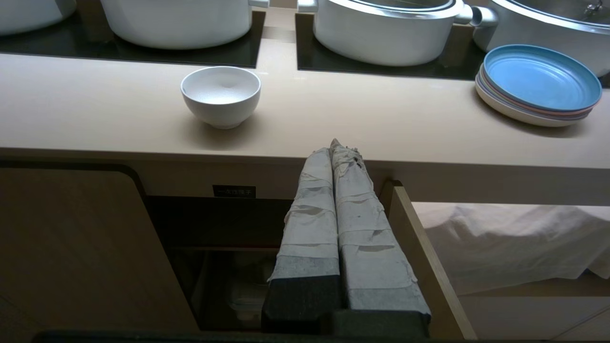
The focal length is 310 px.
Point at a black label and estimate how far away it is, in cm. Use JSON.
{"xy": [233, 192], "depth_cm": 49.7}
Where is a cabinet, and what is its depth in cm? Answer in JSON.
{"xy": [214, 238], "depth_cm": 79.5}
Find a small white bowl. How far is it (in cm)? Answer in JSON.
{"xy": [221, 95], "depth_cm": 50.4}
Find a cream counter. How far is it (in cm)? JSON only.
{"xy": [381, 124], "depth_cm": 51.8}
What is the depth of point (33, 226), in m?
0.511
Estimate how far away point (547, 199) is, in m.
0.527
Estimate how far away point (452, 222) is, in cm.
75.0
